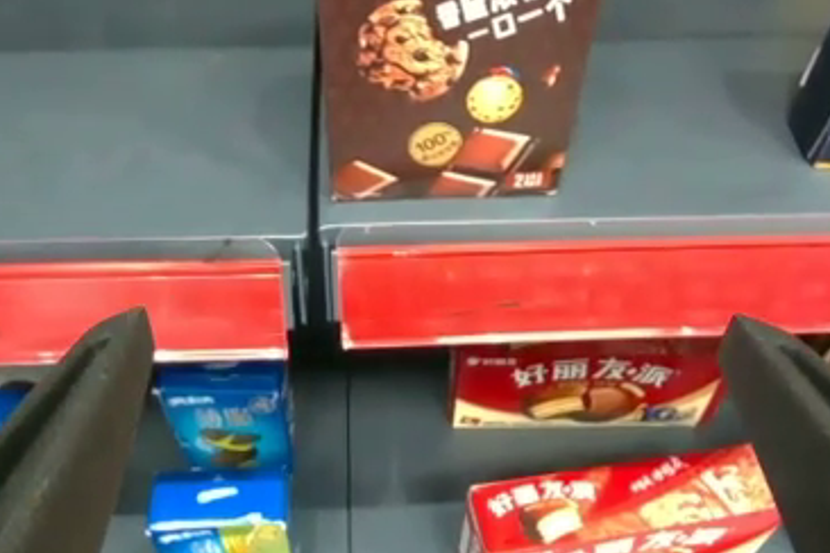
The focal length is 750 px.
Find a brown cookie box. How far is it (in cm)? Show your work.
Location: (447, 64)
Edge pixels: (323, 74), (583, 74)
Span in pixels = 583 - 323 = 260 px
Physical span ≈ 9.0 cm
Distance = focal length × physical span / span in pixels = 750 × 9.0 / 260 = 26.0 cm
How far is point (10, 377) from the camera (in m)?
0.586
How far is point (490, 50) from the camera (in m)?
0.248
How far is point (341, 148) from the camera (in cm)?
27.9
